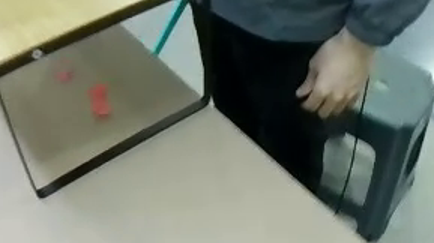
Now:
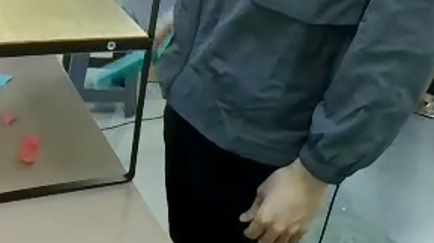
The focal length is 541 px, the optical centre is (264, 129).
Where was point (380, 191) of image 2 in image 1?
hidden
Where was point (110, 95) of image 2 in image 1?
out of view
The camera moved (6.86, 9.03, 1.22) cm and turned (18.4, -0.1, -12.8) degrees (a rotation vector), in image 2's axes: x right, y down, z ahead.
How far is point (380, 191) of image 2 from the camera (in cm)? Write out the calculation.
Same point in image 1: hidden, so can't triangulate
Depth by eye ≈ 229.6 cm
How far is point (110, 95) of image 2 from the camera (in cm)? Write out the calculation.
Same point in image 1: out of view, so can't triangulate
Depth by eye ≈ 233.0 cm
